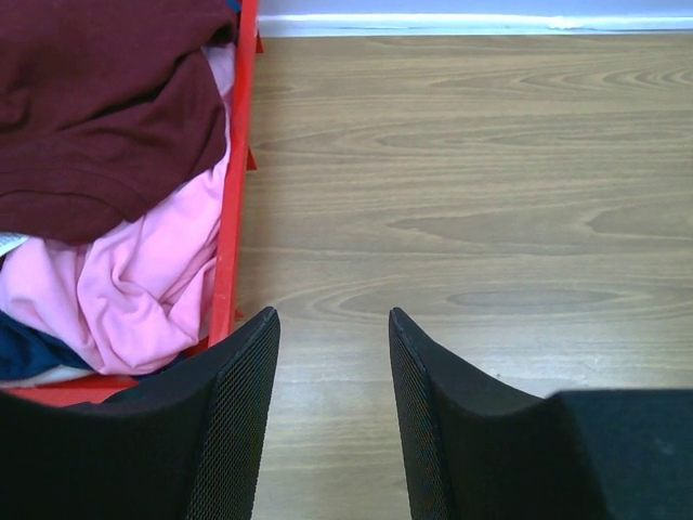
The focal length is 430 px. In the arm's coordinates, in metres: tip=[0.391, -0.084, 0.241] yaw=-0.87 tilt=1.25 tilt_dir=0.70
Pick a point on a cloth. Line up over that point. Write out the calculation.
Cloth: pixel (112, 108)
Spot straight below the gripper: (338, 383)
Gap right in the picture ≈ -0.162 m
Gap up in the picture ≈ 0.176 m
Picture right, in the arm's axes = (cos(yaw), sin(yaw)) = (cos(-0.87), sin(-0.87)) = (0.645, -0.764)
Picture up, in the arm's axes = (-sin(yaw), cos(yaw)) = (0.764, 0.645)
Move = gap right × picture right + gap up × picture up = -0.162 × (0.645, -0.764) + 0.176 × (0.764, 0.645) = (0.030, 0.237) m
Target = tip + move = (0.391, -0.084) + (0.030, 0.237) = (0.421, 0.153) m
Distance to move = √(0.030² + 0.237²) = 0.239 m
Lined up already (within 0.02 m)? 0.239 ≥ 0.02, so no
